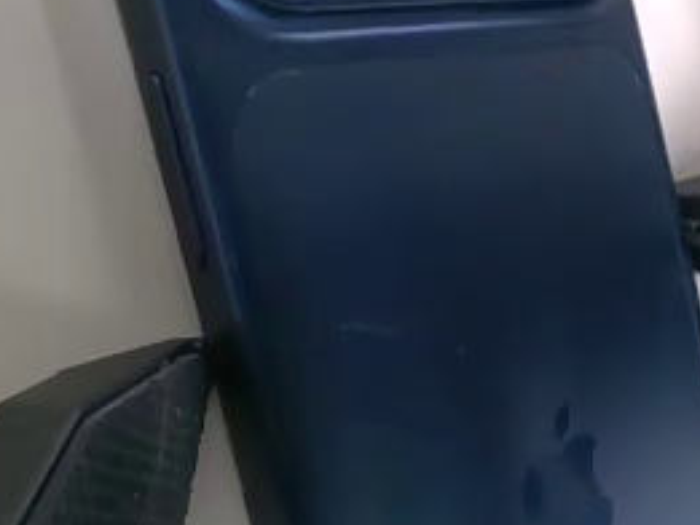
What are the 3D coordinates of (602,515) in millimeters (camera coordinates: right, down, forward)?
(31, 31, 125)

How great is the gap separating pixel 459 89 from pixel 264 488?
4.8 cm

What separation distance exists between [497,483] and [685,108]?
0.078 meters

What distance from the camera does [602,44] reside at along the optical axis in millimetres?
135

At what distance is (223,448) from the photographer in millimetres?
105

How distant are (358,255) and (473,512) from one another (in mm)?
30

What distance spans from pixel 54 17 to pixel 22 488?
0.157ft

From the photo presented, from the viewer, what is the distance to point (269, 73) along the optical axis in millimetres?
103

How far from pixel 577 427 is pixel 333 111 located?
48mm

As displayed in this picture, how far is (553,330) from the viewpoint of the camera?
0.124 metres

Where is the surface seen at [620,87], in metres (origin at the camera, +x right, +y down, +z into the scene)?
(0.036, -0.023, 0.137)

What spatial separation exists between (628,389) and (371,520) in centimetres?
4.4

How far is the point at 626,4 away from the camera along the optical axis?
139mm

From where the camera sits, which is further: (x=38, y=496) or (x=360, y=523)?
(x=360, y=523)

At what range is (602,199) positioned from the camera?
0.132 meters

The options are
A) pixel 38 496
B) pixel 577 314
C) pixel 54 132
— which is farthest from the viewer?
pixel 577 314

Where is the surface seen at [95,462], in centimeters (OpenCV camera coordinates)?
(-1.7, 1.4, 7.6)

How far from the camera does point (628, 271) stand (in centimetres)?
13.4

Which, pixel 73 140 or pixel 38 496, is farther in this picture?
pixel 73 140

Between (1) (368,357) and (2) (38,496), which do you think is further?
(1) (368,357)

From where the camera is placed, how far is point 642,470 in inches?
5.17

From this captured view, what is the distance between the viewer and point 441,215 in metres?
0.114

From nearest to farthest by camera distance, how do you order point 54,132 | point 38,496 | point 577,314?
point 38,496, point 54,132, point 577,314
